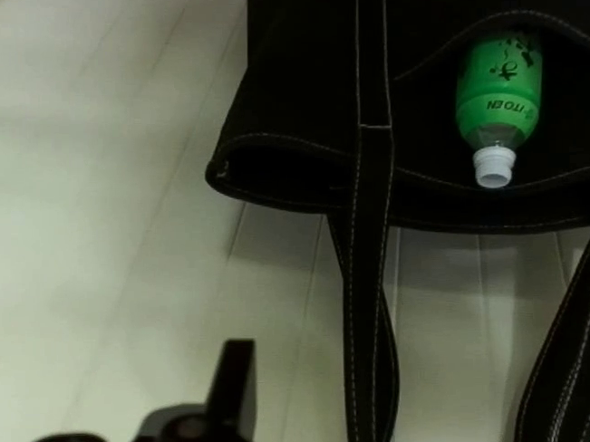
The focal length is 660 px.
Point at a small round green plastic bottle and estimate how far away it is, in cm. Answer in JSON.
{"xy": [500, 92], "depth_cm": 50.0}
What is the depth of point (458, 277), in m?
0.66
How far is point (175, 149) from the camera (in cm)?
77.4
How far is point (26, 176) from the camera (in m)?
0.73
